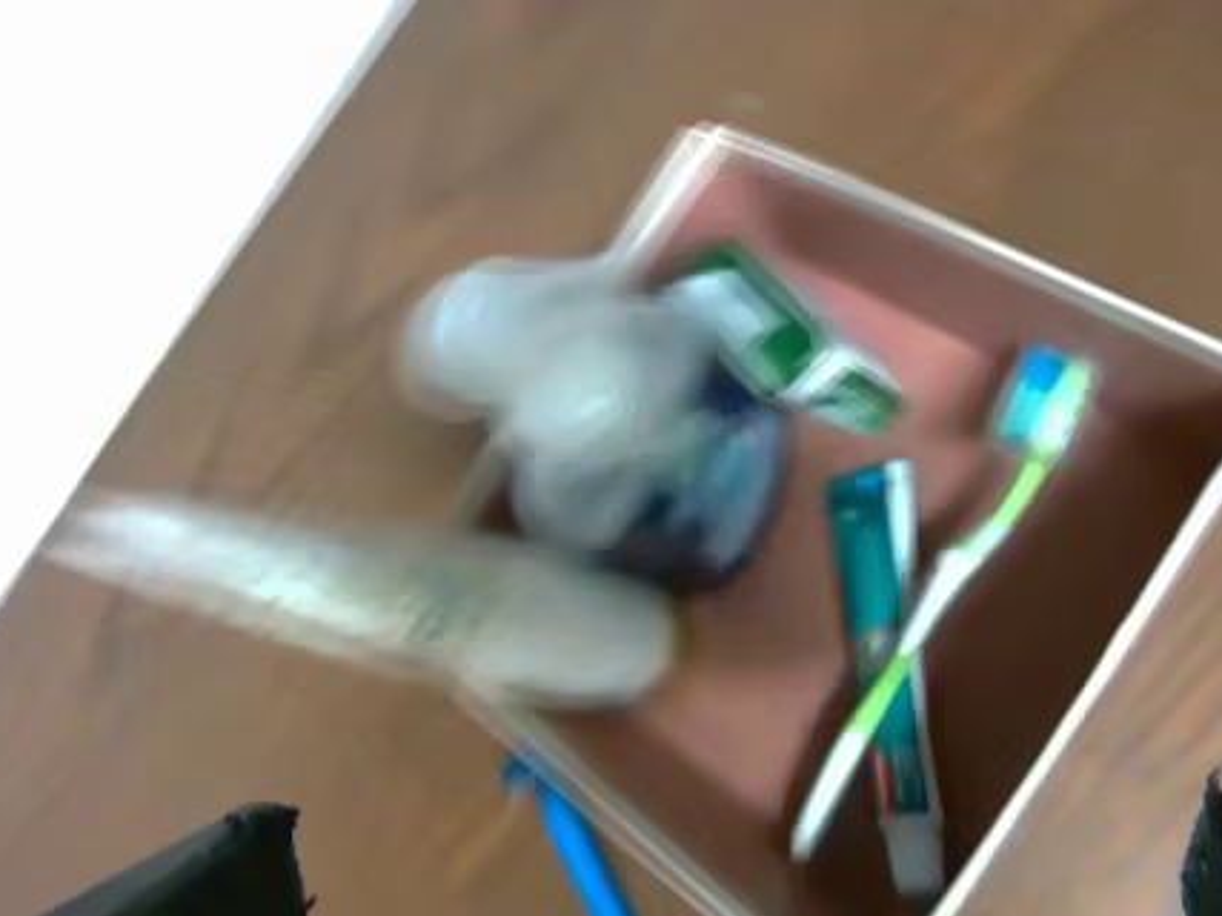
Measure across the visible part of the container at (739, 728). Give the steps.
Real span ≈ 19.6 cm
Edge pixels: (617, 839), (1000, 245)
Span in the image = √((1000 − 617)² + (839 − 245)²) = 707 px
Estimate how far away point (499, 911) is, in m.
0.366
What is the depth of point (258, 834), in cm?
8.8
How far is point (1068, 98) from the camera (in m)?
0.353
